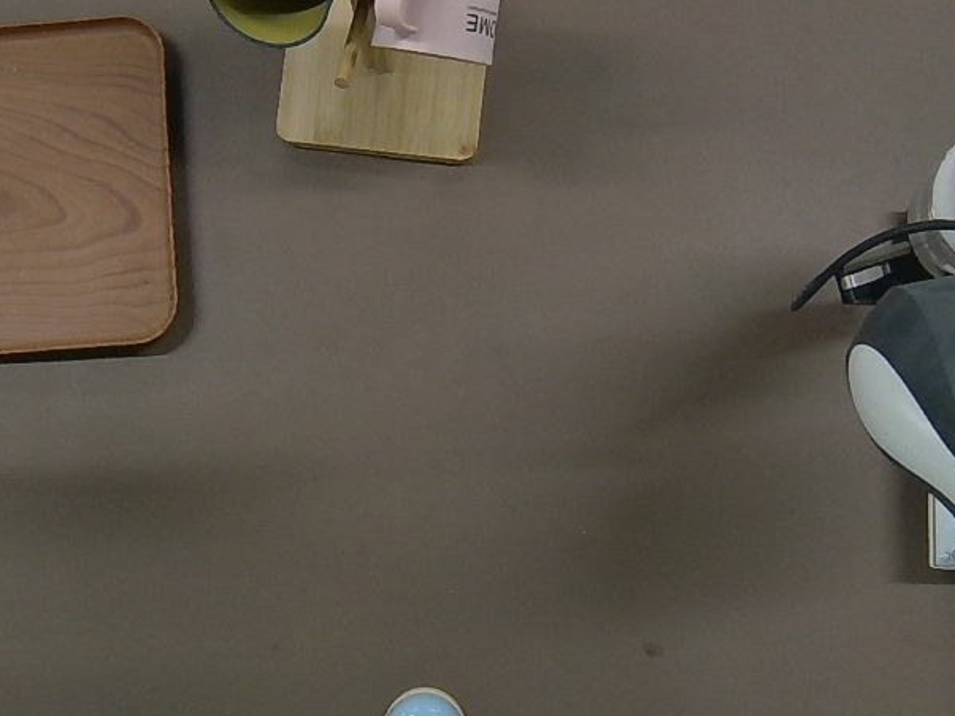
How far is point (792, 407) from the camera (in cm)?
84.9
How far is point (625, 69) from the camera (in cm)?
87.9
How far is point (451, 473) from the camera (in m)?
0.85
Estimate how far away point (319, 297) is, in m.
0.86
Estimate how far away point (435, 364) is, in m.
0.85
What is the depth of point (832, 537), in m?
0.84
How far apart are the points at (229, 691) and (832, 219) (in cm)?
60.3
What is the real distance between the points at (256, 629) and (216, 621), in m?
0.03
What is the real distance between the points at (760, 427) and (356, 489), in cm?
31.9
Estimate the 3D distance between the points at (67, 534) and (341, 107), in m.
0.40
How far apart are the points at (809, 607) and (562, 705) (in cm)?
20.6
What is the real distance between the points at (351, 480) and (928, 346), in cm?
46.5
